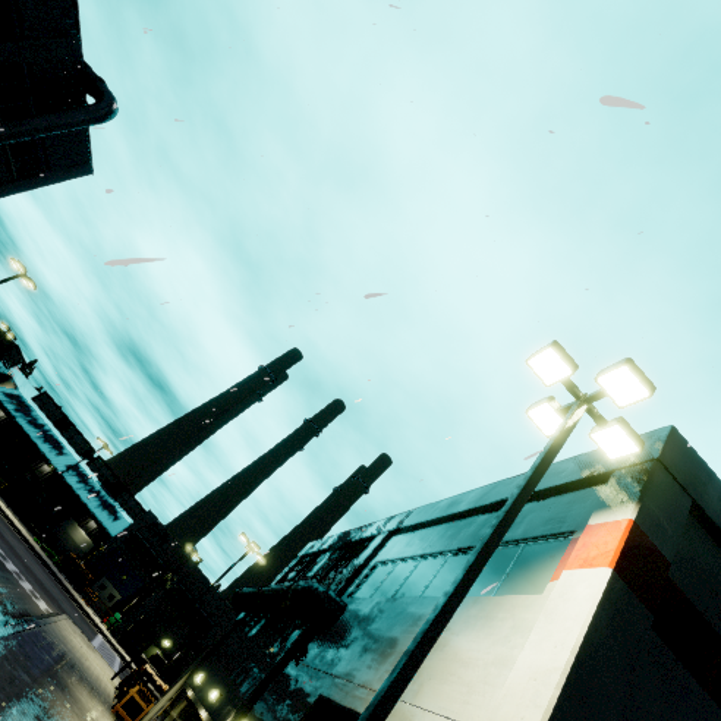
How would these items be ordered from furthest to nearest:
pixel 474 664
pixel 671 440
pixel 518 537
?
pixel 518 537, pixel 671 440, pixel 474 664

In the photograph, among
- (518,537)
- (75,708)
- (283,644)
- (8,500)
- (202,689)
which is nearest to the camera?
(518,537)

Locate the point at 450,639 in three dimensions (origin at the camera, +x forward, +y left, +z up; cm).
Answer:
(857, -173, -520)

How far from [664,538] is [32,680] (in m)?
17.4

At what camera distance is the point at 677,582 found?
7199 mm

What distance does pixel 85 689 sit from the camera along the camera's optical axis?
19.9 metres

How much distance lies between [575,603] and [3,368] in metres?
72.3

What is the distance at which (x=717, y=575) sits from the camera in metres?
7.61

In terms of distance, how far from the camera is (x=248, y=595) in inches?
838

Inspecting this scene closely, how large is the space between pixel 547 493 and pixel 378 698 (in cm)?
671

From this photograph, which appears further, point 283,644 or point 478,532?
point 283,644

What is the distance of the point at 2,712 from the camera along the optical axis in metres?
10.9

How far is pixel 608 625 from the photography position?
6139 millimetres

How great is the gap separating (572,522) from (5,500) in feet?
223

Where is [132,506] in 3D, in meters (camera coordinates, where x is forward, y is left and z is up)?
(69.31, 31.47, -20.78)

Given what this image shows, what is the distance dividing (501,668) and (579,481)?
4.13 metres

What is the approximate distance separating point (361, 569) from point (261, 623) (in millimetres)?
7550

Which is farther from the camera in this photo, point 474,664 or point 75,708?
point 75,708

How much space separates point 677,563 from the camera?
7.37 m

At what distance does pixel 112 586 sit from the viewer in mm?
56059

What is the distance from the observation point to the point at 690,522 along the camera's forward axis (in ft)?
25.9

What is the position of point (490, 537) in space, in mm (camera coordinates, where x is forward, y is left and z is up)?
(6224, -1803, -2417)
